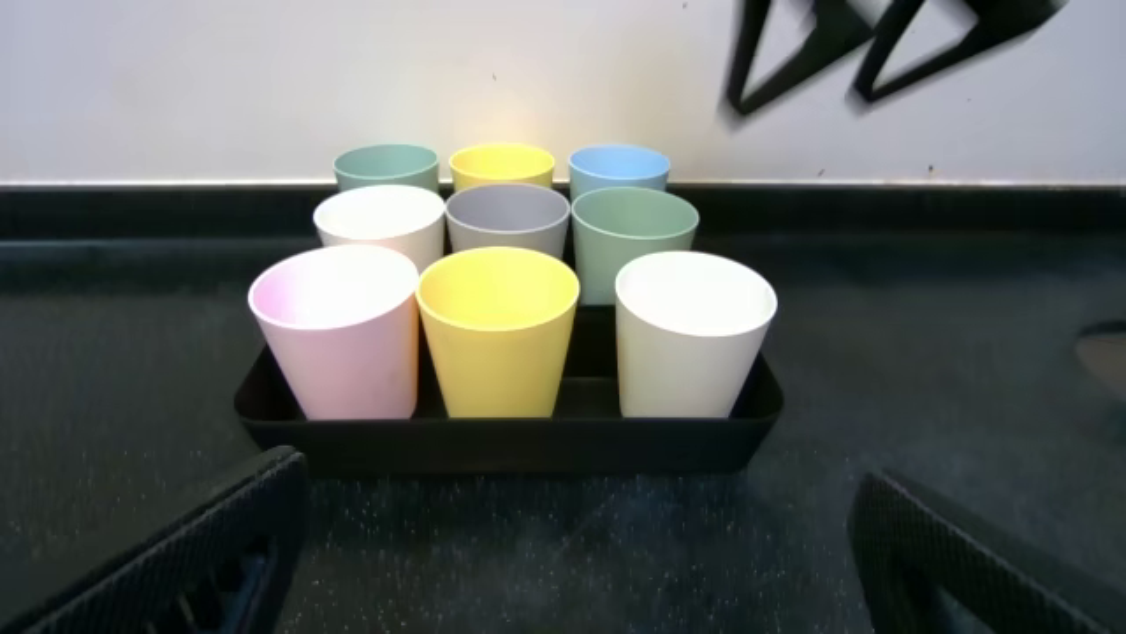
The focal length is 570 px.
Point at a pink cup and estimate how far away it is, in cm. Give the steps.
Position in the image: (335, 307)
Edges: (332, 247), (335, 418)
Span in pixels = √((335 − 332)² + (418 − 247)²) = 171 px
Actual span ≈ 8.7 cm
Distance = focal length × actual span ÷ span in pixels = 570 × 8.7 ÷ 171 = 29.0 cm
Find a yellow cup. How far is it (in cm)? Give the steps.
Position in the image: (498, 291)
Edges: (497, 247), (497, 416)
Span in pixels = 416 − 247 = 169 px
Actual span ≈ 8.6 cm
Distance = focal length × actual span ÷ span in pixels = 570 × 8.6 ÷ 169 = 29.0 cm
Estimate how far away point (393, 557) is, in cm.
24.8
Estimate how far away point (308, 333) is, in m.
0.236
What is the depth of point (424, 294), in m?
0.268
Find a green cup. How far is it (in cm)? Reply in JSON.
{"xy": [636, 221], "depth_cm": 36.7}
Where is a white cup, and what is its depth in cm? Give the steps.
Position in the image: (697, 302)
Edges: (696, 252), (696, 416)
Span in pixels = 416 − 252 = 164 px
Actual span ≈ 8.3 cm
Distance = focal length × actual span ÷ span in pixels = 570 × 8.3 ÷ 164 = 28.8 cm
